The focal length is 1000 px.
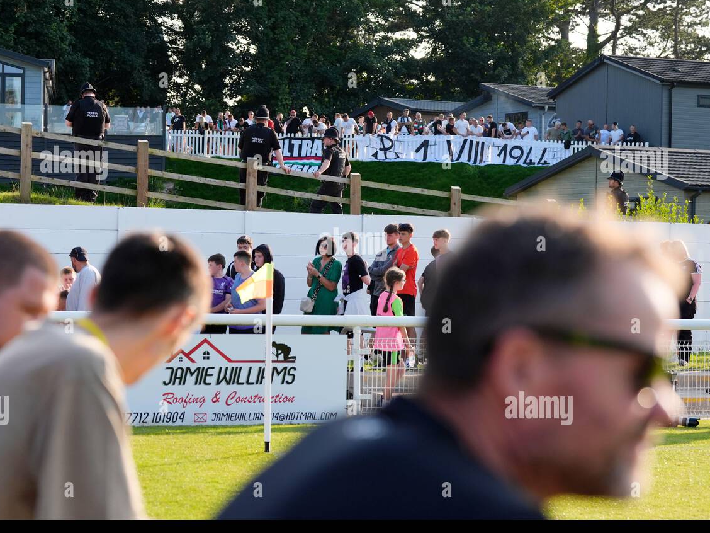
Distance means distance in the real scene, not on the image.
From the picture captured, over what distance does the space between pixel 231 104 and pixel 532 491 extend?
186 ft

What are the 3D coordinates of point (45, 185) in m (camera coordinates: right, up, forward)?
(-7.66, 2.00, 24.74)

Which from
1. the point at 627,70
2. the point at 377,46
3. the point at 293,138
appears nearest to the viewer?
the point at 293,138

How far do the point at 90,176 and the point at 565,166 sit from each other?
739 inches

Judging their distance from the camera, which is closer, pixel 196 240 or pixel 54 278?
pixel 54 278

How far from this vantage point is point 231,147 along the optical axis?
35024mm

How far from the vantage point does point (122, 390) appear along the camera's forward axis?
2.42 metres

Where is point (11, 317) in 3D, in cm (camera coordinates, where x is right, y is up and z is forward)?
(-112, -17, 326)

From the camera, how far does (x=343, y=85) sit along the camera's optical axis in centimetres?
5961

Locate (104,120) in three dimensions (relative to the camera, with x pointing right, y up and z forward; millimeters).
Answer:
(-5431, 3155, 21639)

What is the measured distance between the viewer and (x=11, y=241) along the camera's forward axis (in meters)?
3.31

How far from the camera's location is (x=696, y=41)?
242ft

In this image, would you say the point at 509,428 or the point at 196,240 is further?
the point at 196,240

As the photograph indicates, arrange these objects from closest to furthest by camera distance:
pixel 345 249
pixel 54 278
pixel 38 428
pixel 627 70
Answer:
pixel 38 428, pixel 54 278, pixel 345 249, pixel 627 70

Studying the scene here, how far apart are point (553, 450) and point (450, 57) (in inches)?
2595

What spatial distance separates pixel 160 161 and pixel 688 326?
22.2m

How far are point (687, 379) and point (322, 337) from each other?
4328mm

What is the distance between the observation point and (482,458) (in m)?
1.46

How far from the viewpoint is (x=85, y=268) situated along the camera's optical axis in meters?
13.0

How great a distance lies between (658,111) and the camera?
4139cm

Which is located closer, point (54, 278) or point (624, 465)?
point (624, 465)

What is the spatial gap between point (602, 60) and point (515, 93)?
10.6 metres

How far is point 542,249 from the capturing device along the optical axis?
1.49 metres
